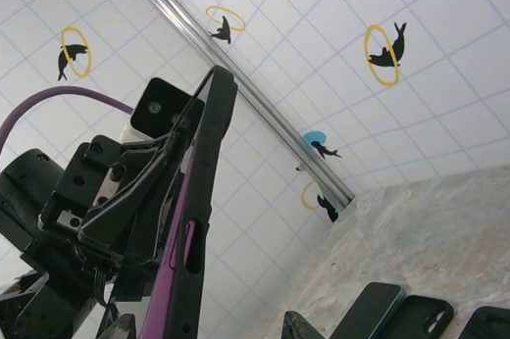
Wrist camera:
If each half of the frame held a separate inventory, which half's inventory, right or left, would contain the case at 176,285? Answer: left
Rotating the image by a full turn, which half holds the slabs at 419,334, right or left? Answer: right
